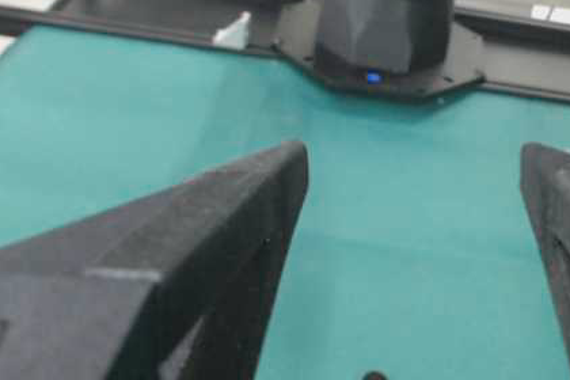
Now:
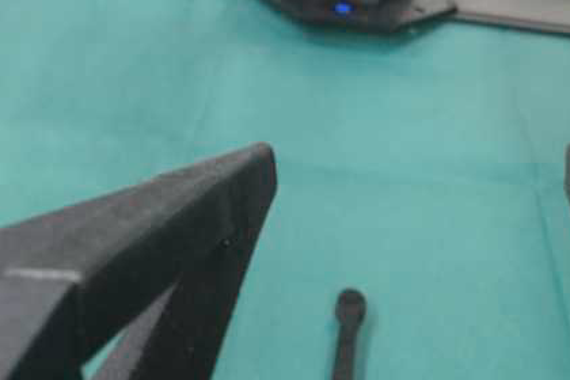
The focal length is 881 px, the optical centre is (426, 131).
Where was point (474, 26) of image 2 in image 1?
[500, 96]
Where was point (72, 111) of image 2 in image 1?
[110, 180]
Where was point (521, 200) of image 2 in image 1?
[543, 278]
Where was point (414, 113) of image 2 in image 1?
[440, 186]
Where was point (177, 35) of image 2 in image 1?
[211, 103]
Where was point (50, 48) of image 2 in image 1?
[90, 114]
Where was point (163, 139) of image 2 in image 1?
hidden
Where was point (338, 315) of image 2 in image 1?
out of view
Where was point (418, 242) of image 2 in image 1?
[441, 321]
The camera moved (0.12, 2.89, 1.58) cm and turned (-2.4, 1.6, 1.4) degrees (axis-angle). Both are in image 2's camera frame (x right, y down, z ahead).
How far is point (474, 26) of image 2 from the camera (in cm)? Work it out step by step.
Same point in image 1: (500, 96)
Lens distortion: small
Corrected for the turn = (500, 96) rotated by (2.4, -1.6, -1.4) degrees = (474, 58)
Shift in y = 58 - 26 = 32 px
Pixels from centre = 58 - 131 = -73 px
Depth = (focal length * move down - pixels from centre * move ahead) / shift = (881 * 2.89 - (-73) * 1.58) / 32 = (2546.09 - (-115.34)) / 32 = 2661.43 / 32 = 83.2 cm
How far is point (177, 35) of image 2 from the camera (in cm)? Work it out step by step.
Same point in image 1: (211, 103)
Lens distortion: small
Corrected for the turn = (211, 103) rotated by (2.4, -1.6, -1.4) degrees = (183, 71)
Shift in y = 71 - 35 = 36 px
Pixels from centre = 71 - 131 = -60 px
Depth = (focal length * move down - pixels from centre * move ahead) / shift = (881 * 2.89 - (-60) * 1.58) / 36 = (2546.09 - (-94.8)) / 36 = 2640.89 / 36 = 73.4 cm
